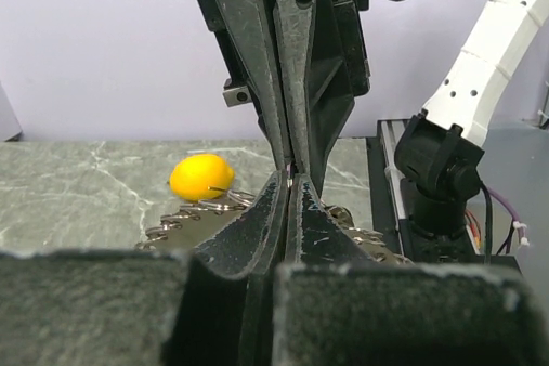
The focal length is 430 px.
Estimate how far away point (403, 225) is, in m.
0.534
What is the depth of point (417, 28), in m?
0.708
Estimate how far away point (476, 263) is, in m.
0.479
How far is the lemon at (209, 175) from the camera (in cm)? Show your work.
True span ≈ 9.1 cm
Edges: (169, 182), (233, 172)
Span in the image = √((233 - 169)² + (182 - 172)²) = 65 px
Distance = focal length · true span / span in the image = 430 · 9.1 / 65 = 60.2 cm
